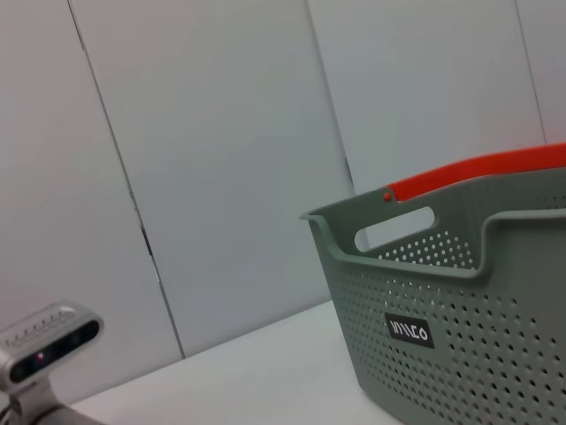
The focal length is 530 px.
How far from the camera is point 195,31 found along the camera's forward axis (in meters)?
0.87

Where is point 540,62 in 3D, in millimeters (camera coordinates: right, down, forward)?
(266, -161, 569)

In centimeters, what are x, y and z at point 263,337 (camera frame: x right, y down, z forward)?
(-3.9, 19.1, 83.8)

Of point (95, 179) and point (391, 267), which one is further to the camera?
point (95, 179)

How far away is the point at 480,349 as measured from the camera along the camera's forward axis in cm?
34.8

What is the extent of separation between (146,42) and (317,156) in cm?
33.5

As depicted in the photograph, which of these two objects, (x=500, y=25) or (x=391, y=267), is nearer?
(x=391, y=267)

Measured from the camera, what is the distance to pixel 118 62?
82.9 centimetres

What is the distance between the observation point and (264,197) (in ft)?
2.99

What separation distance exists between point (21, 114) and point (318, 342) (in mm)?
541

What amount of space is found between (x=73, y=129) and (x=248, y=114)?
27.2 centimetres

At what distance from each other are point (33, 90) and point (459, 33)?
59.8cm

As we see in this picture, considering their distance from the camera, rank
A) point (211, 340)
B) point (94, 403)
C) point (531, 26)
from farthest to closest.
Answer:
point (211, 340), point (94, 403), point (531, 26)

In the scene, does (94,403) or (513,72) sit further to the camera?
(94,403)

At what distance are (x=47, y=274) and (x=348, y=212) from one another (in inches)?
18.86

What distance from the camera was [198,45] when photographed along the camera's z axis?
2.848 feet

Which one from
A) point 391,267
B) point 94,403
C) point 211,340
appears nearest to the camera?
point 391,267

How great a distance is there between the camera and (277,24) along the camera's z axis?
912 millimetres

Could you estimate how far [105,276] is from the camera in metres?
0.83

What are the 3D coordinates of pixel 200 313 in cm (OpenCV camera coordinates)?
(-14.3, 16.1, 87.3)

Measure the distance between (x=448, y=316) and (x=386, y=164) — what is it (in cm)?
51.6

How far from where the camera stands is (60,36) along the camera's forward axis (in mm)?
800

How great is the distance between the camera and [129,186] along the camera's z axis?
0.84 m
